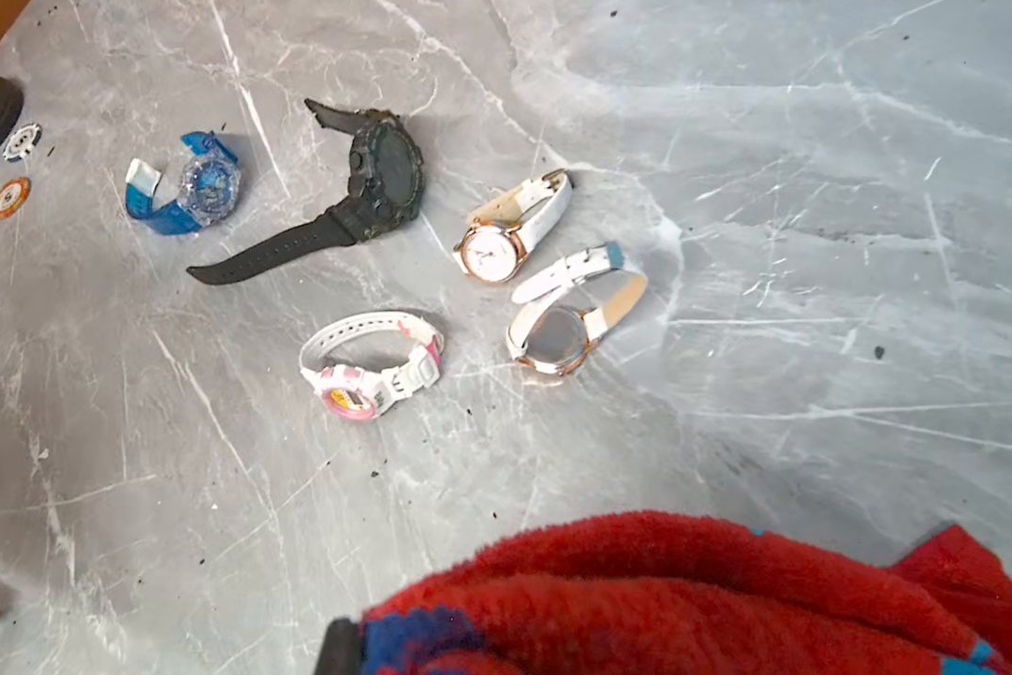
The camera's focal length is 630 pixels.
> The pink-and-white watch located at (359, 393) stays put; if you carried the blue watch located at (203, 201) there, would you move it right or left across the image?
right
> Toward the blue watch located at (203, 201): must the black watch located at (378, 206) shift left or right in the frame?
left
> Is the pink-and-white watch located at (359, 393) narrow enough for fingers limited to a 2 inches opening?
no
> Which way in the image, up or down, should the robot move the black watch located at (378, 206) to put it at the pink-and-white watch located at (359, 393)?
down
> If the blue watch located at (203, 201) were slid to the pink-and-white watch located at (359, 393), which way would it move in the image, down or up?
down
